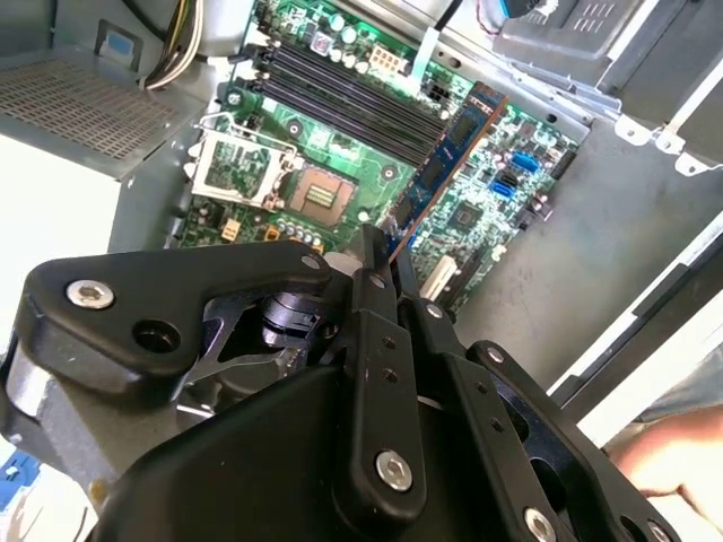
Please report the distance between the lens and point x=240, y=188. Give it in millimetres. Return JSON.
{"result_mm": 329}
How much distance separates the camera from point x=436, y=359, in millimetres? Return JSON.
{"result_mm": 100}
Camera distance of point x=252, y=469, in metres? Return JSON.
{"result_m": 0.060}
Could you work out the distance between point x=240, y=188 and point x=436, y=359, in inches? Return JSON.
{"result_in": 10.4}
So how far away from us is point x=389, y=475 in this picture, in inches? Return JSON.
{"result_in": 2.4}
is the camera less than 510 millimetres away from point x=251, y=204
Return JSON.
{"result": true}
